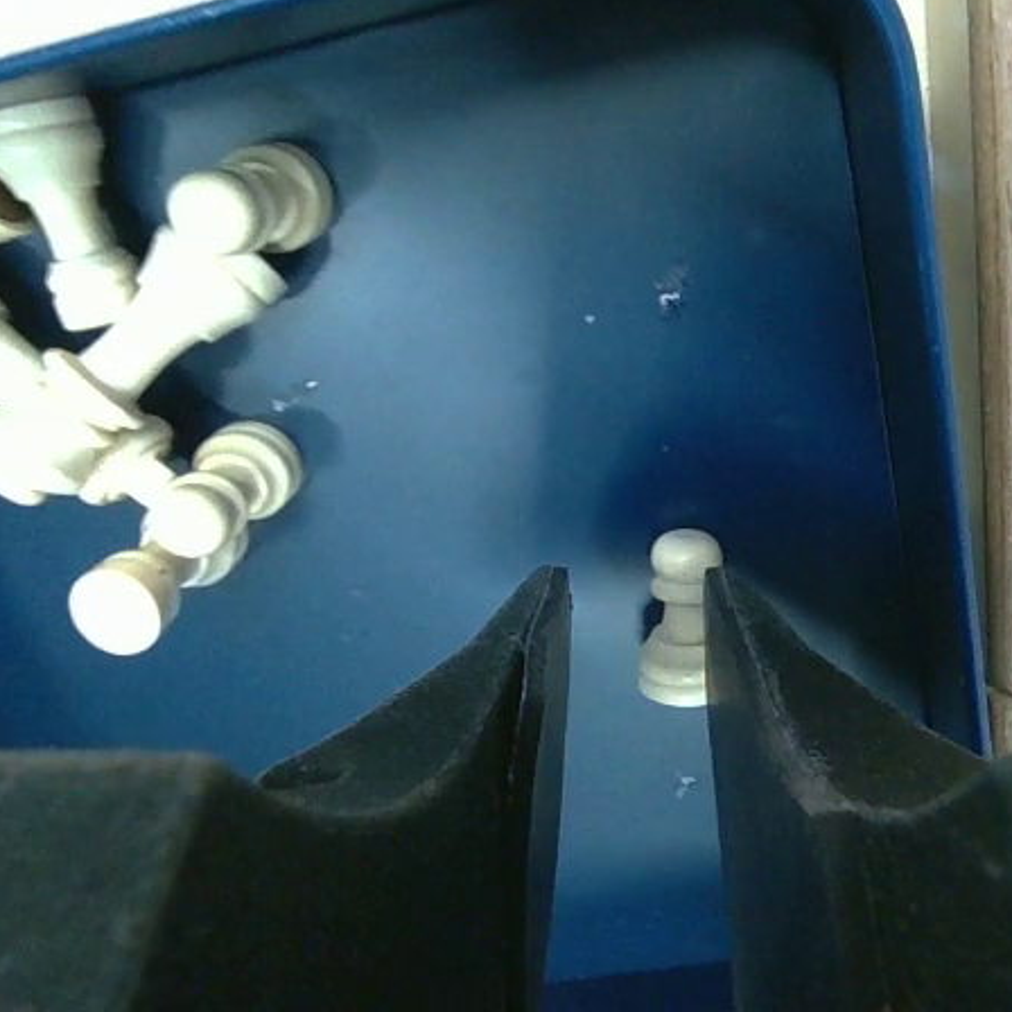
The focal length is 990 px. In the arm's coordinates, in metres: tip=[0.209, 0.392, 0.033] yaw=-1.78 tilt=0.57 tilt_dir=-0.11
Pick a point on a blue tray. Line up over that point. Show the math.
Blue tray: pixel (604, 107)
Where the gripper would land: (641, 548)
Offset right in the picture ≈ -0.005 m
Offset up in the picture ≈ 0.068 m
Picture right, in the arm's axes = (cos(yaw), sin(yaw)) = (cos(-1.78), sin(-1.78)) = (-0.208, -0.978)
Picture up, in the arm's axes = (-sin(yaw), cos(yaw)) = (0.978, -0.208)
Move = offset right * picture right + offset up * picture up = -0.005 * (-0.208, -0.978) + 0.068 * (0.978, -0.208) = (0.068, -0.009) m
Goal = tip + move = (0.209, 0.392) + (0.068, -0.009) = (0.277, 0.383) m
Distance to move = sqrt(0.068^2 + (-0.009)^2) = 0.069 m
Already lined up (within 0.02 m)? 0.069 >= 0.02, so no
